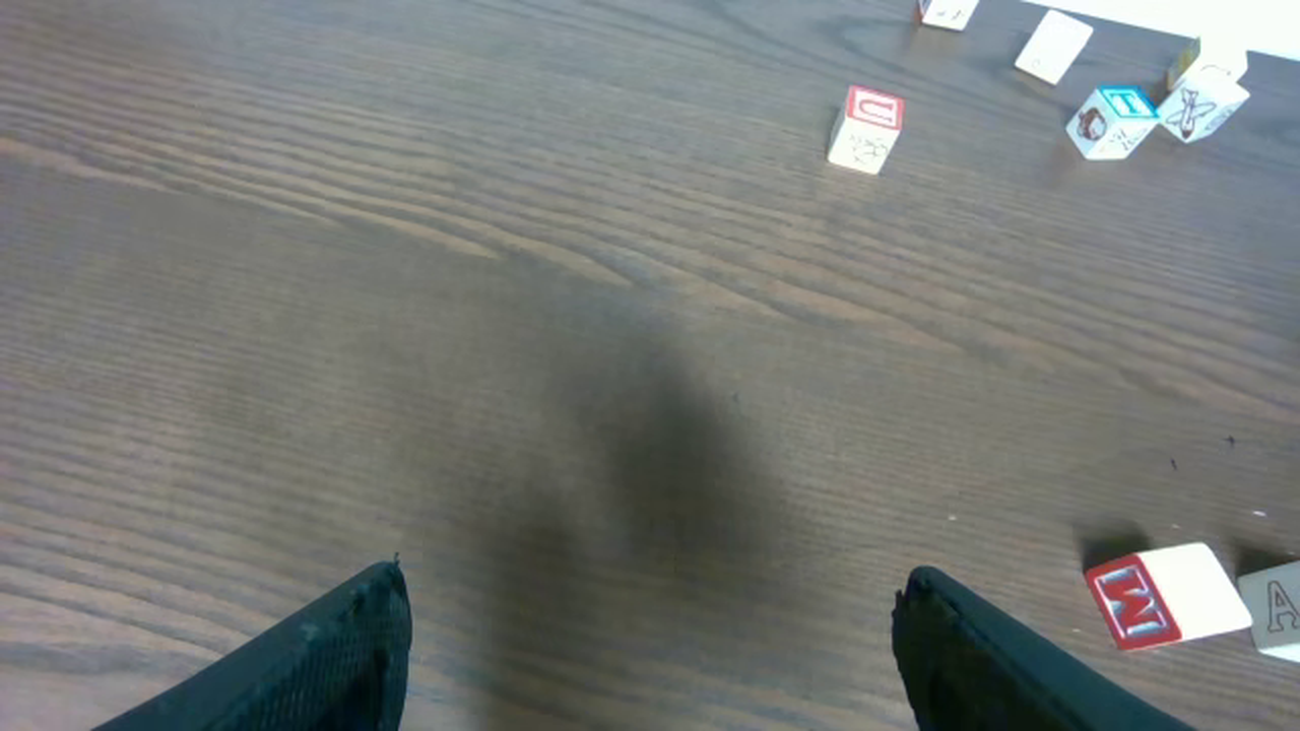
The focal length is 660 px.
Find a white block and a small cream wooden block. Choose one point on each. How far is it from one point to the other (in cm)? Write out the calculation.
White block: at (1162, 589), depth ≈ 22.7 cm
Small cream wooden block: at (868, 124), depth ≈ 34.5 cm
Gap in the image plane ≈ 21.4 cm
Depth gap = 34.5 - 22.7 = 11.8 cm
Straight-line distance = √(gap in the image plane² + depth gap²) = √(21.4² + 11.8²) = 24.4 cm
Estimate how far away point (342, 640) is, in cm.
7.6
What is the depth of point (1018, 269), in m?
0.34
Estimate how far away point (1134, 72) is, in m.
0.46
